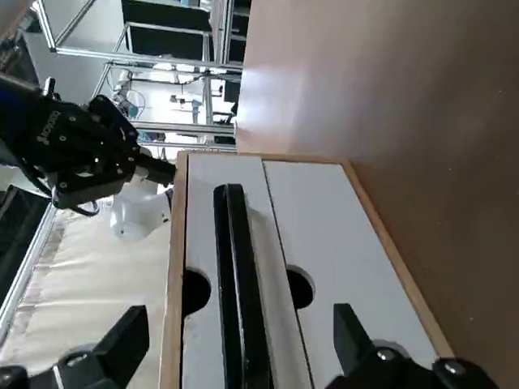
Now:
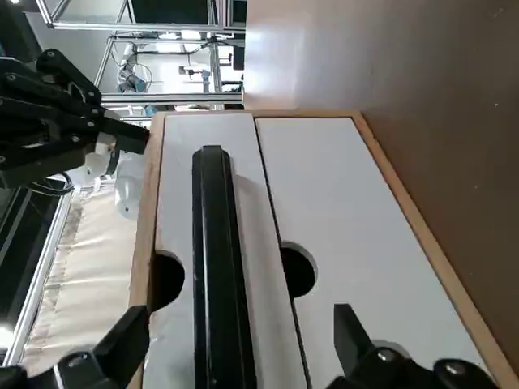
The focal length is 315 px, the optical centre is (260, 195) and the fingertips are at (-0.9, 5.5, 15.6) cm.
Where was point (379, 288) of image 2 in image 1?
[364, 304]
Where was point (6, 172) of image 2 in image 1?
[63, 194]
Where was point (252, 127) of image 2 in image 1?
[261, 168]
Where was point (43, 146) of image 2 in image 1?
[95, 175]
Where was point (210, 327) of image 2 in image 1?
[242, 325]
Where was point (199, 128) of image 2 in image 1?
[218, 167]
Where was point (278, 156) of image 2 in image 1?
[283, 194]
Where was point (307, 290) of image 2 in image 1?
[307, 304]
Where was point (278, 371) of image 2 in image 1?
[287, 366]
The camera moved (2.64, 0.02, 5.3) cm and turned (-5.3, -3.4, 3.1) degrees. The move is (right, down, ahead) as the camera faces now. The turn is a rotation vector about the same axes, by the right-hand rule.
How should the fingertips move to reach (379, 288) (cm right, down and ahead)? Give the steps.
Match in image 1: (364, 304)
Lens distortion: small
Corrected for the turn = (364, 304) rotated by (5.3, 3.4, -3.1) degrees = (387, 268)
Shift in y = 268 − 288 = -20 px
Pixels from centre = 268 − 195 = 73 px
Depth = (focal length × move down − pixels from centre × move ahead) ÷ shift = (315 × 0.02 − 73 × 5.3) ÷ (-20) = (6.3 − 386.9) ÷ (-20) = -380.6 ÷ (-20) = 19.0 cm
Right of the camera = (x − centre x) × depth ÷ focal length = (379 − 260) × 19.0 ÷ 315 = 7.2 cm
Down from the camera = (y − centre y) × depth ÷ focal length = (288 − 195) × 19.0 ÷ 315 = 5.6 cm
Offset = (right, down, depth) − fingertips = (7.2, 5.6, 19.0) − (-0.9, 5.5, 15.6) = (8.1, 0.1, 3.4) cm
Between the fingers? no
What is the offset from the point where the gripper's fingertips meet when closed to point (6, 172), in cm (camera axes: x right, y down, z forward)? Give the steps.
Match in image 1: (63, 194)
Lens distortion: small
Corrected for the turn = (63, 194) rotated by (5.3, 3.4, -3.1) degrees = (87, 175)
Shift in x = 87 − 6 = 81 px
Pixels from centre = 87 − 260 = -173 px
Depth = (focal length × move right − pixels from centre × move ahead) ÷ shift = (315 × 2.64 − (-173) × 5.3) ÷ 81 = (831.6 − (-916.9)) ÷ 81 = 1748.5 ÷ 81 = 21.6 cm
Right of the camera ≈ -17.6 cm
Down from the camera ≈ -1.6 cm
Offset = (right, down, depth) − fingertips = (-17.6, -1.6, 21.6) − (-0.9, 5.5, 15.6) = (-16.7, -7.1, 6.0) cm
Between the fingers? no
